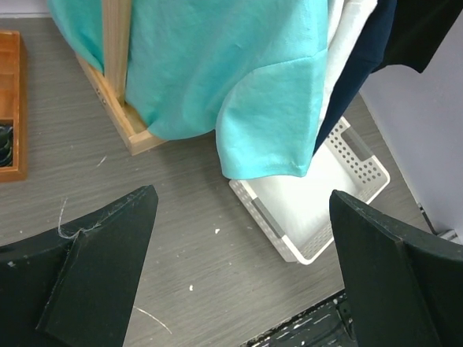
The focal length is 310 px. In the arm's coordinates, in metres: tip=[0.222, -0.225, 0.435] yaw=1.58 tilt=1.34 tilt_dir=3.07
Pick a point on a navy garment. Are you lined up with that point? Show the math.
Navy garment: pixel (367, 56)
Where the gripper would land, going straight down: (159, 273)
Offset right in the picture ≈ 0.151 m
Offset up in the picture ≈ 0.186 m
Picture right, in the arm's axes = (cos(yaw), sin(yaw)) = (cos(1.58), sin(1.58)) = (-0.009, 1.000)
Picture up, in the arm's axes = (-sin(yaw), cos(yaw)) = (-1.000, -0.009)
Move = offset right · picture right + offset up · picture up = 0.151 · (-0.009, 1.000) + 0.186 · (-1.000, -0.009) = (-0.187, 0.149) m
New position = tip + move = (0.222, -0.225) + (-0.187, 0.149) = (0.035, -0.076) m
Distance to move = √((-0.187)² + 0.149²) = 0.239 m
Lined up (within 0.02 m)? 0.239 ≥ 0.02, so no
